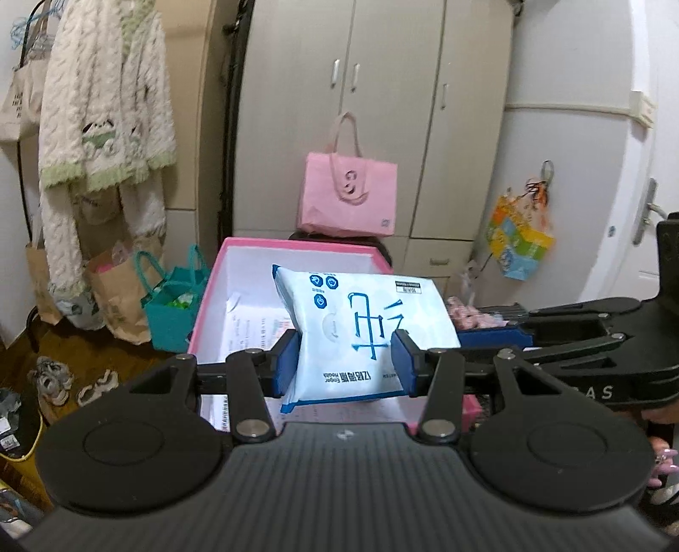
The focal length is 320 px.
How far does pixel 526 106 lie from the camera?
101.4 centimetres

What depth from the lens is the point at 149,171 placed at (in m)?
0.92

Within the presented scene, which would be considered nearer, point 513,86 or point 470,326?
point 470,326

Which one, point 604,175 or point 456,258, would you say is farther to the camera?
point 456,258

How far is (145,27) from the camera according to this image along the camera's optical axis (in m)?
0.65

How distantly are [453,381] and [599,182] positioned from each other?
0.98 meters

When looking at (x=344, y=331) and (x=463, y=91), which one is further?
(x=463, y=91)

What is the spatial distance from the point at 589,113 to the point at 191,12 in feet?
4.68

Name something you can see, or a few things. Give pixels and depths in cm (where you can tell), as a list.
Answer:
- open pink box [296, 244]: 41.2 cm
- teal bag [174, 306]

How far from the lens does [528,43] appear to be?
0.92m

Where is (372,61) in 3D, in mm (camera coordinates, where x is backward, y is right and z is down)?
(-950, 104, -705)

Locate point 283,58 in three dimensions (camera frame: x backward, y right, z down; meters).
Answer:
(-0.893, -0.199, -0.684)

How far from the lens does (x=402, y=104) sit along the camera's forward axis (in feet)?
3.41

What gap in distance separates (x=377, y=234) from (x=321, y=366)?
3.061ft

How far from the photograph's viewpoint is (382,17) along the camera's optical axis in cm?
87.5

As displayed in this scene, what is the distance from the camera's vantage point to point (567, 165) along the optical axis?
0.82 metres

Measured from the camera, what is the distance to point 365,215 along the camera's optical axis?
3.425ft

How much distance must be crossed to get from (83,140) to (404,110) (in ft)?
3.43
